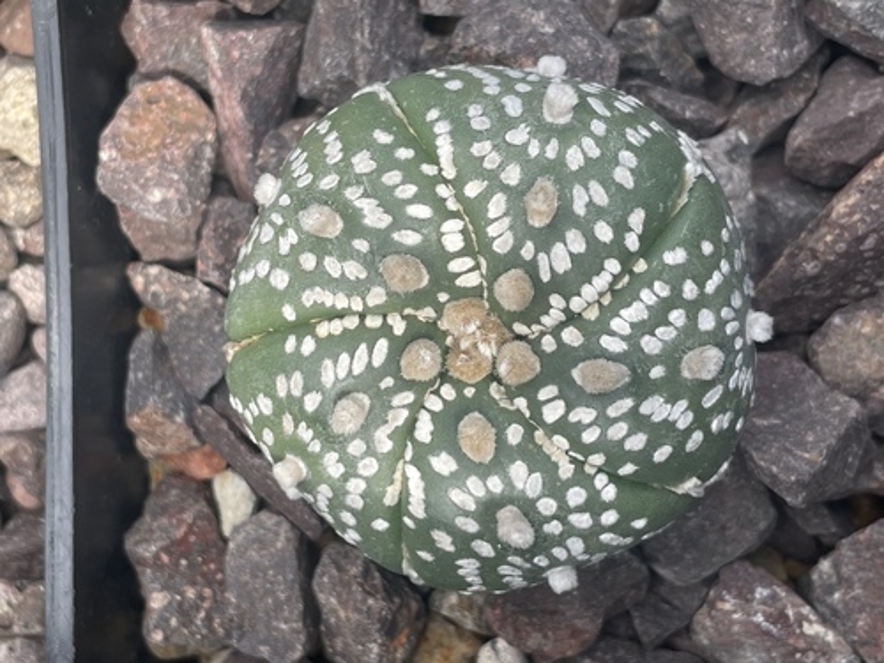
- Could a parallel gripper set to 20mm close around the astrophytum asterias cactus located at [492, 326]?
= No.
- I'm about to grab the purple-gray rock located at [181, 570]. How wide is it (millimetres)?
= 10
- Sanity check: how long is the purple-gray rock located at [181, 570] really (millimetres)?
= 22
